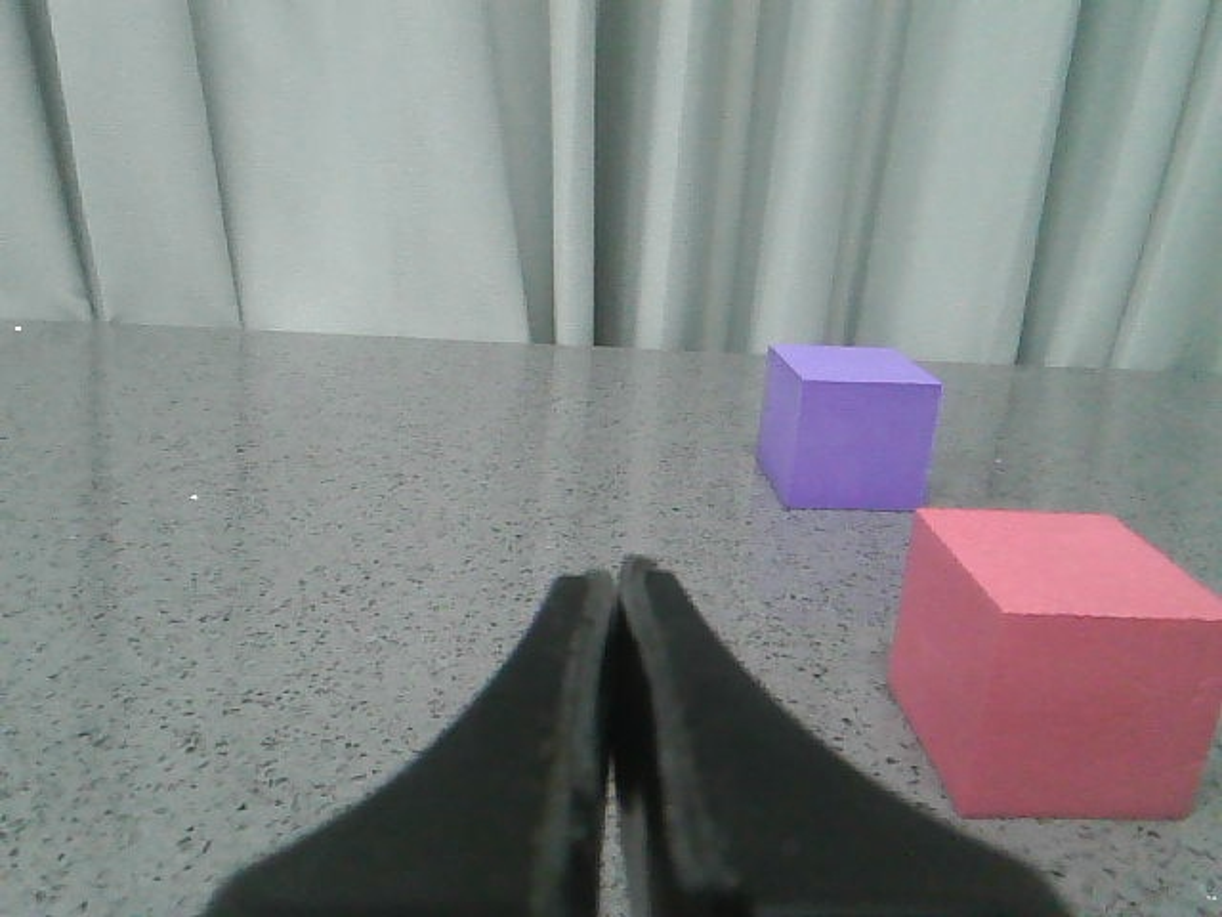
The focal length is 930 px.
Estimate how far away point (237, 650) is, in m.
0.287
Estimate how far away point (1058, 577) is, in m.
0.236
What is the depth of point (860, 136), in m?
0.652
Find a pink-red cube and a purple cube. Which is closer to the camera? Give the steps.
Pink-red cube: pixel (1058, 650), depth ≈ 22.2 cm
Purple cube: pixel (850, 411), depth ≈ 39.9 cm
Depths: 22.2 < 39.9
Closer: pink-red cube
